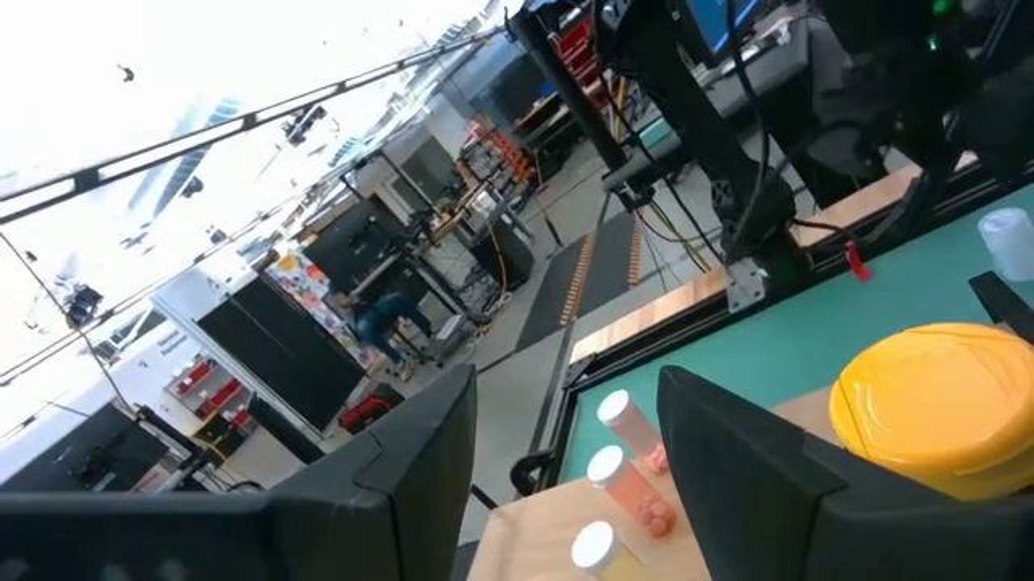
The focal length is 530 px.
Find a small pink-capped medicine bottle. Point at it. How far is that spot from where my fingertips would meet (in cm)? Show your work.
Where the fingertips would meet: pixel (570, 386), depth ≈ 11.0 cm
Small pink-capped medicine bottle: pixel (616, 476), depth ≈ 31.3 cm
Ahead = object depth − fingertip depth = 31.3 − 11.0 = 20.3 cm
Right of the fingertips ≈ 4.7 cm
Down from the fingertips ≈ 9.0 cm
Straight-line distance = √(ahead² + right² + down²) = √(20.3² + 4.7² + 9.0²) = 22.7 cm
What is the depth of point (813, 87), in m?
0.940
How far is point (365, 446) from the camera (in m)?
0.070
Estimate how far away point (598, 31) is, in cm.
55.2
